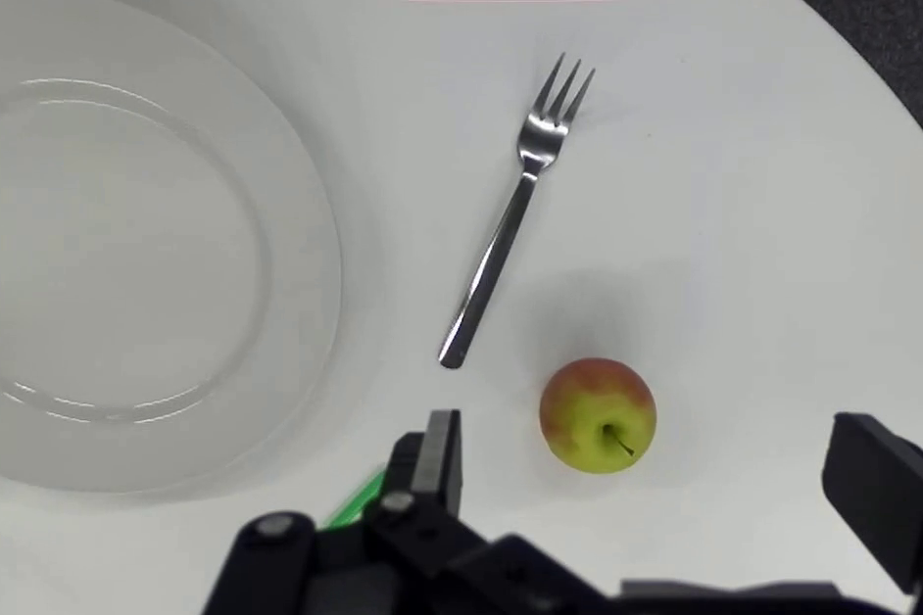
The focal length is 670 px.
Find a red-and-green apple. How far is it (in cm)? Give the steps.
Position in the image: (598, 416)
Edges: (539, 416), (656, 416)
Span in pixels = 656 - 539 = 117 px
Real span ~ 6.6 cm
Distance from the camera = focal length * real span / span in pixels = 670 * 6.6 / 117 = 37.8 cm
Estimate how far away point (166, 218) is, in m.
0.353
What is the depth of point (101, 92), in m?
0.330
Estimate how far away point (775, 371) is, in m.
0.449
